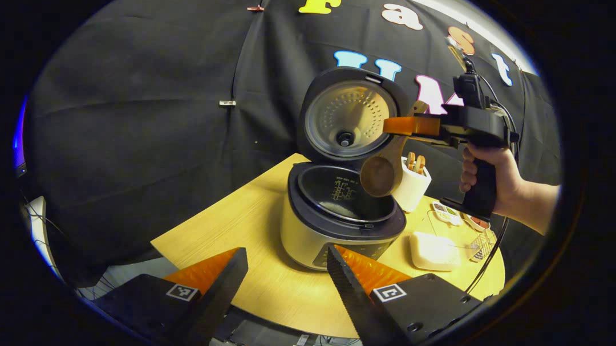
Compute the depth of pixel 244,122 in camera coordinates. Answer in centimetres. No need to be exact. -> ~89 cm
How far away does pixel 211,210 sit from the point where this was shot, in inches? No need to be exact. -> ~16 in
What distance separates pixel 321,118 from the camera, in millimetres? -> ~373 mm
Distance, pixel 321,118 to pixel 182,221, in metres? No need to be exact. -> ~0.89 m
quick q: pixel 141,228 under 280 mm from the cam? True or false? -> false
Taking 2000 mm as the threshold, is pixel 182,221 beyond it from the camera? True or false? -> false
